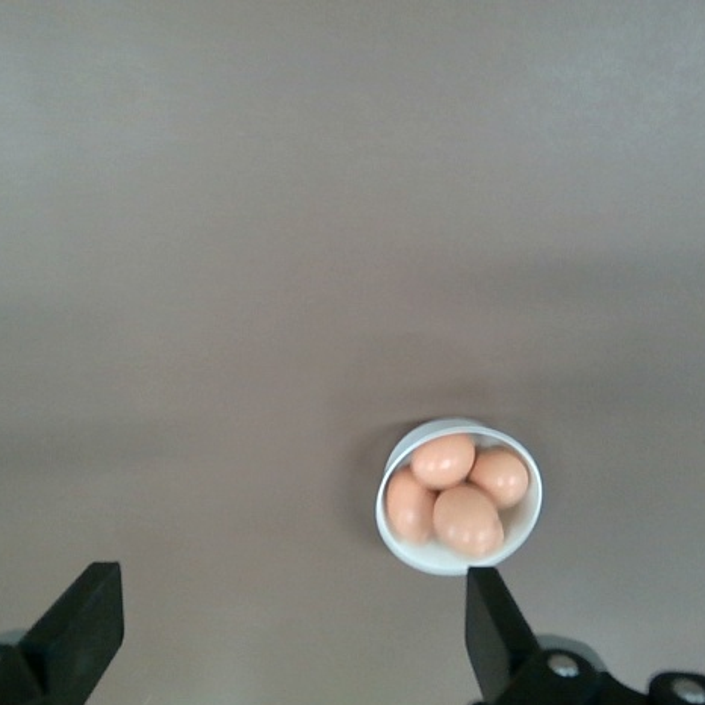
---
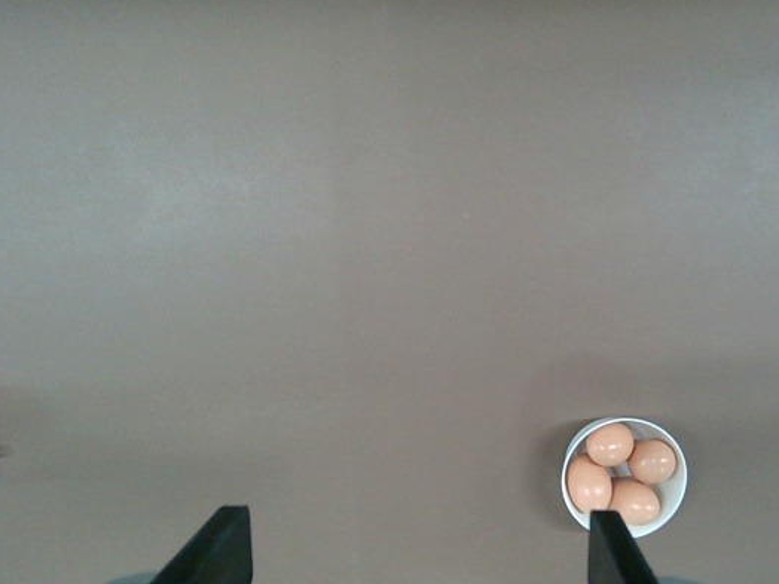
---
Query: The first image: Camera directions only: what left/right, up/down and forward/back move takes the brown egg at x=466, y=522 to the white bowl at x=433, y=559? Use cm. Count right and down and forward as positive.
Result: -1.5, 3.8, 4.2
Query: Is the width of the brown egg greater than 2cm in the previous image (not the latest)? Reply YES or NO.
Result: YES
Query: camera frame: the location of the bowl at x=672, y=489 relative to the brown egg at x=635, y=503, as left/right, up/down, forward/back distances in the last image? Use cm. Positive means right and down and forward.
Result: 4.4, -0.3, 2.9
